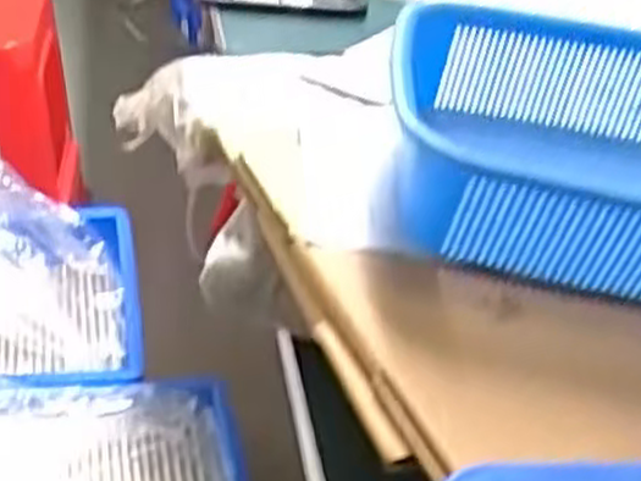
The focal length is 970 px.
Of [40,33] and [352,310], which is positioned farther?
[40,33]

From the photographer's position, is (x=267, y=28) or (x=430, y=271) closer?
(x=430, y=271)

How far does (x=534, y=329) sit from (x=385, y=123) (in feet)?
1.39

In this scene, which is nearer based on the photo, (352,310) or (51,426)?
(352,310)

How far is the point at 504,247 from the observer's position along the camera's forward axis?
1.725ft

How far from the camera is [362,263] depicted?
0.53 meters

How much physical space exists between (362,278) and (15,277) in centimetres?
59.5

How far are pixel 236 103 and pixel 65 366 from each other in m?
0.35

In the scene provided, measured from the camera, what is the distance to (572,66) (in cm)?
64.7

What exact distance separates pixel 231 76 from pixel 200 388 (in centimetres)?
34.8

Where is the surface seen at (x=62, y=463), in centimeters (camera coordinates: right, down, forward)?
(-24.9, 21.6, 90.5)

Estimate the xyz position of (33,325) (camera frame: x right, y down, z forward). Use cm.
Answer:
(-30.1, 8.9, 98.2)

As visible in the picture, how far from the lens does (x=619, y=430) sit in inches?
18.36

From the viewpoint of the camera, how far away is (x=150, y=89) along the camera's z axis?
755mm

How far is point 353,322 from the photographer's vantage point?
50.8 centimetres

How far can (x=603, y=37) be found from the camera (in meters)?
0.64

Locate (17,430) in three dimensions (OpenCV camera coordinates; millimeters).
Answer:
(-300, 189, 922)

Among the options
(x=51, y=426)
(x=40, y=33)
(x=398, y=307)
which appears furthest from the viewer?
(x=40, y=33)

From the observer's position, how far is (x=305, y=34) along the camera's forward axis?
976 millimetres

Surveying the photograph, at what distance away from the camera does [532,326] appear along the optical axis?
50.8 centimetres

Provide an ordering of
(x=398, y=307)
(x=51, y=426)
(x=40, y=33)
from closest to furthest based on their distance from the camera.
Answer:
(x=398, y=307)
(x=51, y=426)
(x=40, y=33)

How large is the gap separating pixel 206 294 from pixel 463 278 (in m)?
0.15

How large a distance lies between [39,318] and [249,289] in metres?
0.52
